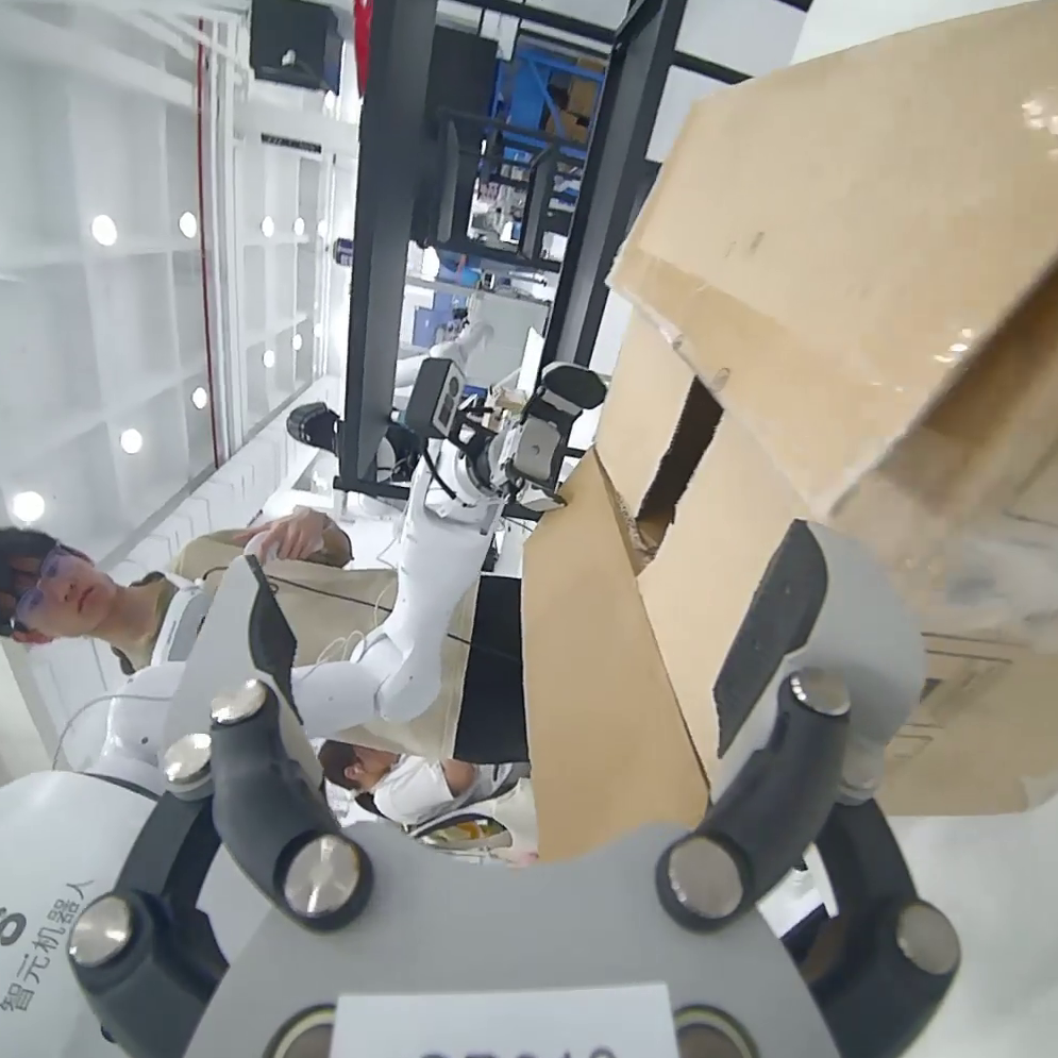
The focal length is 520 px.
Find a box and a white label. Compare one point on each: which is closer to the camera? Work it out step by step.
Box: pixel (924, 280), depth ~ 12.0 cm
White label: pixel (589, 1024), depth ~ 4.5 cm
Compare the depths: 4.5 < 12.0
Answer: white label
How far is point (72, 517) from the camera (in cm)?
376.6
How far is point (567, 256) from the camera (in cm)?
98.4
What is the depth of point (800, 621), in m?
0.082
